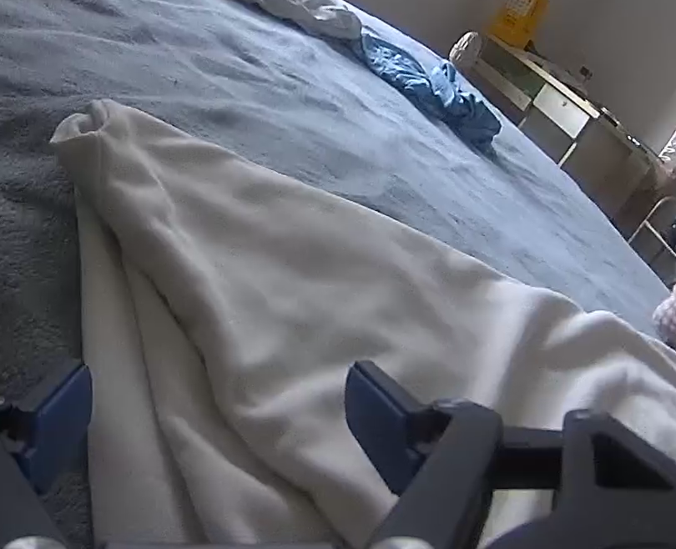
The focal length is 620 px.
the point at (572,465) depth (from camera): 0.079 m.
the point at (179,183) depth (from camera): 0.262 m.
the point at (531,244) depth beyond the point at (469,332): 0.321 m.
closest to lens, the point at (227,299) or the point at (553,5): The point at (227,299).
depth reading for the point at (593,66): 2.588 m.
